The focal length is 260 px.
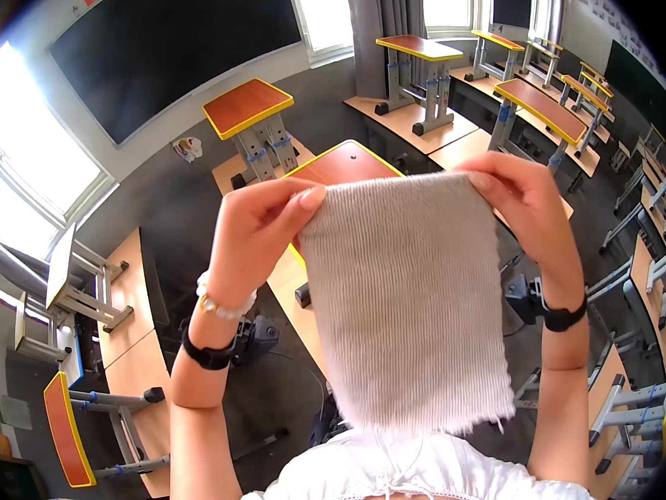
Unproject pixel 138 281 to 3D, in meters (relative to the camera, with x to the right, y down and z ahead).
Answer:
(-0.909, 0.131, 0.944)

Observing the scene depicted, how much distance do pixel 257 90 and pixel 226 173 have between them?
0.49 metres

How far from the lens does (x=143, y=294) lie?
890 mm

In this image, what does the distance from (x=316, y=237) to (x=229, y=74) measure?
3.587ft

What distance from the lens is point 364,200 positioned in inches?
6.35

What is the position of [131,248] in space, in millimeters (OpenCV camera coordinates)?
(-1055, -29, 1038)

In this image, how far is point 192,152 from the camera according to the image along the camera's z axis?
41.11 inches

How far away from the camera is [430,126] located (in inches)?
41.89

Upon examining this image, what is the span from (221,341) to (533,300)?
33.4 cm

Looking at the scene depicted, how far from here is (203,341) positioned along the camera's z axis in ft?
0.68

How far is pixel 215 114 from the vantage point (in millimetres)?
678

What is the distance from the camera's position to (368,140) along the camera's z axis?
5.222ft

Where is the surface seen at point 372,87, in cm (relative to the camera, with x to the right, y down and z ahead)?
(22.6, -90.9, 121.0)

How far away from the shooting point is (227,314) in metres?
0.18

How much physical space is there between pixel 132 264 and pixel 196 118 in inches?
30.15

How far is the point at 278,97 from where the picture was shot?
0.66 m
